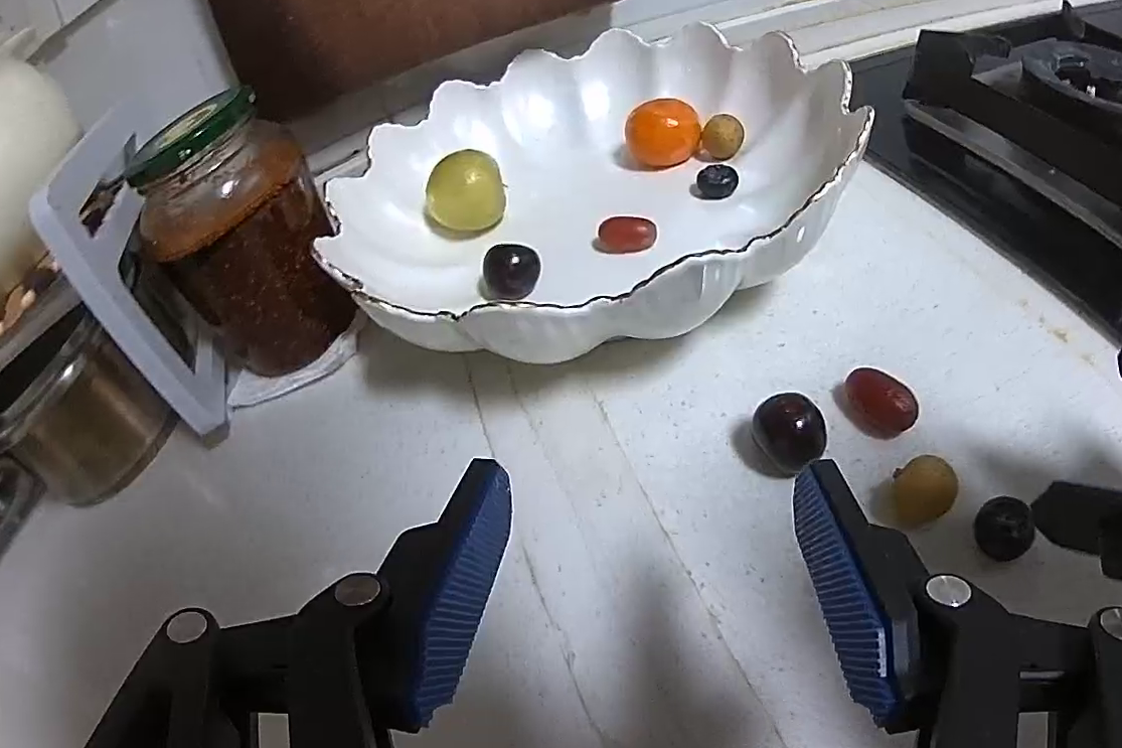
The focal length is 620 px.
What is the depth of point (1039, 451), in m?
0.194
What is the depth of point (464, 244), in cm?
34.2
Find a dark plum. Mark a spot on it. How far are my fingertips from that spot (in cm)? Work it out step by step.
Where the fingertips would meet: pixel (649, 473), depth ≈ 13.1 cm
Dark plum: pixel (789, 428), depth ≈ 20.3 cm
Ahead = object depth - fingertip depth = 20.3 - 13.1 = 7.2 cm
Right of the fingertips ≈ 4.7 cm
Down from the fingertips ≈ 0.4 cm
Total distance = √(ahead² + right² + down²) = √(7.2² + 4.7² + 0.4²) = 8.6 cm
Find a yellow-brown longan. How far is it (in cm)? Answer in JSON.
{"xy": [926, 489], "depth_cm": 17.9}
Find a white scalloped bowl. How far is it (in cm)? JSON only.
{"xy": [789, 252], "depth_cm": 23.6}
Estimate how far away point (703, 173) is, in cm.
32.7
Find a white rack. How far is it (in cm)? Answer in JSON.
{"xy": [121, 291], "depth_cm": 21.0}
